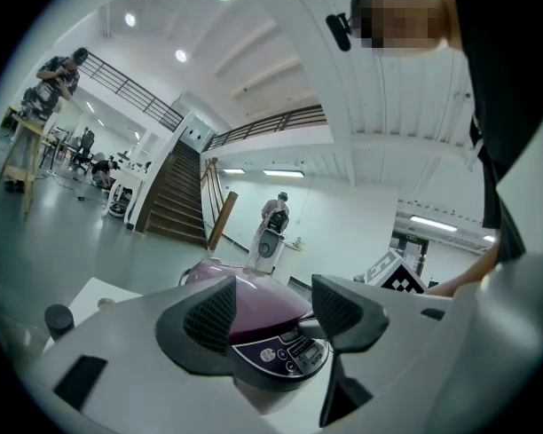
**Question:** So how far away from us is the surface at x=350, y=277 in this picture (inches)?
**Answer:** Depth: 85 in.

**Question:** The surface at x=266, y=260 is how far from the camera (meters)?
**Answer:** The depth is 2.47 m.

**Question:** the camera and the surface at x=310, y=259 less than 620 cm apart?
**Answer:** yes

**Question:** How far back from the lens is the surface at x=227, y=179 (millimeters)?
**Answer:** Approximately 5419 mm.

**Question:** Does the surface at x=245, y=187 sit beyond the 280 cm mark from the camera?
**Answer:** yes

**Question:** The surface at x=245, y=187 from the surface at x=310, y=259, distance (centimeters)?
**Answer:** 319 cm or so.

